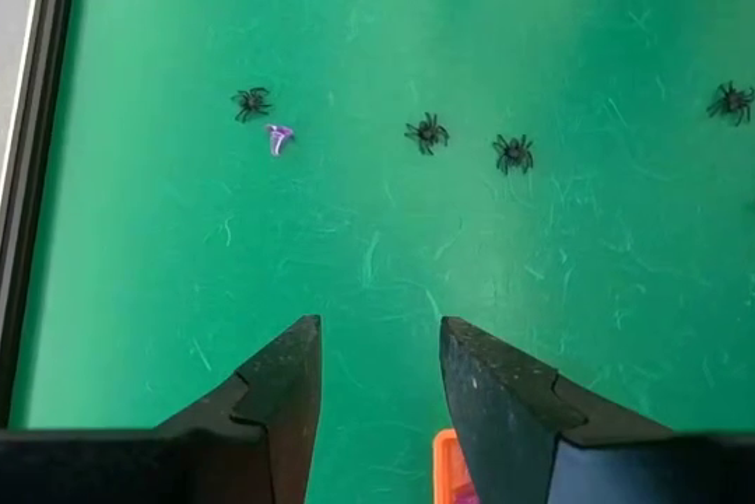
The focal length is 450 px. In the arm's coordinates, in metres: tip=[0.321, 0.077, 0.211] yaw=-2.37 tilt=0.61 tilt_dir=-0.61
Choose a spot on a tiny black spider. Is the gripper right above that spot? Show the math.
Tiny black spider: at (250, 98)
Where the gripper would land: (396, 359)
Error right in the picture: about -0.112 m
Error up in the picture: about 0.206 m
Picture right, in the arm's axes = (cos(yaw), sin(yaw)) = (cos(-2.37), sin(-2.37)) = (-0.717, -0.697)
Picture up, in the arm's axes = (-sin(yaw), cos(yaw)) = (0.697, -0.717)
Move = error right * picture right + error up * picture up = -0.112 * (-0.717, -0.697) + 0.206 * (0.697, -0.717) = (0.224, -0.070) m
Target = tip + move = (0.321, 0.077) + (0.224, -0.070) = (0.545, 0.007) m
Distance to move = sqrt(0.224^2 + (-0.070)^2) = 0.235 m
Lined up (within 0.02 m)? 0.235 >= 0.02, so no
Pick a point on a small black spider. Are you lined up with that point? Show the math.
Small black spider: at (733, 104)
Where the gripper would land: (396, 359)
Error right in the picture: about 0.246 m
Error up in the picture: about 0.178 m
Picture right, in the arm's axes = (cos(yaw), sin(yaw)) = (cos(-2.37), sin(-2.37)) = (-0.717, -0.697)
Picture up, in the arm's axes = (-sin(yaw), cos(yaw)) = (0.697, -0.717)
Move = error right * picture right + error up * picture up = 0.246 * (-0.717, -0.697) + 0.178 * (0.697, -0.717) = (-0.052, -0.299) m
Target = tip + move = (0.321, 0.077) + (-0.052, -0.299) = (0.269, -0.222) m
Distance to move = sqrt((-0.052)^2 + (-0.299)^2) = 0.303 m
Lined up (within 0.02 m)? 0.303 >= 0.02, so no
